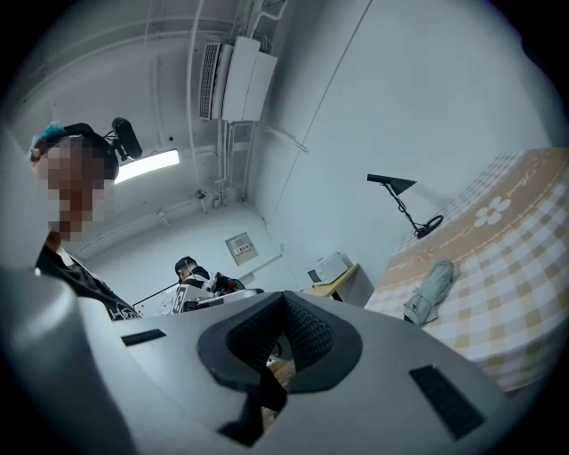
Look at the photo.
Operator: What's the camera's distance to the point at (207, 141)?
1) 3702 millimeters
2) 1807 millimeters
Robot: 2
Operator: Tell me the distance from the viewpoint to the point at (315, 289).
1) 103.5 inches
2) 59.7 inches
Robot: 2
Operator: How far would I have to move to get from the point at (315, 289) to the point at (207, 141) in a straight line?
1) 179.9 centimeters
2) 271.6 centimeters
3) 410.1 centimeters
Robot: 2
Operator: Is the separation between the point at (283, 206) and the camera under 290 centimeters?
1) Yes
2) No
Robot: 1
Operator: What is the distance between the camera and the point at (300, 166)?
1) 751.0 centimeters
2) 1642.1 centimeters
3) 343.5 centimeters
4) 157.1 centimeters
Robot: 4
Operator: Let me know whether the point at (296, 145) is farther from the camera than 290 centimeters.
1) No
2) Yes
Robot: 1
